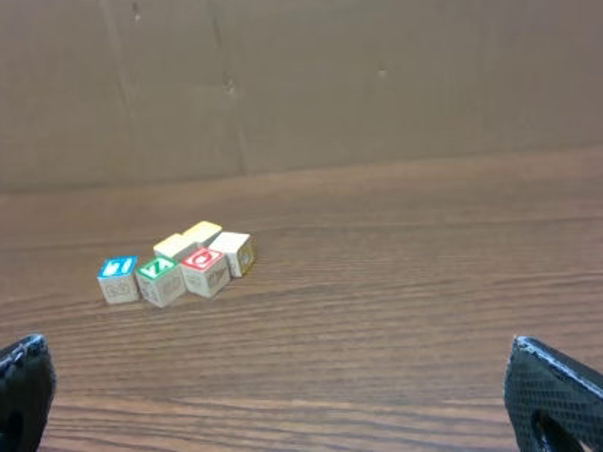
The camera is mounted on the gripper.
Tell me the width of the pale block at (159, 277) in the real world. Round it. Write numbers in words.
Four centimetres
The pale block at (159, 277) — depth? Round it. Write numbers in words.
Forty-one centimetres
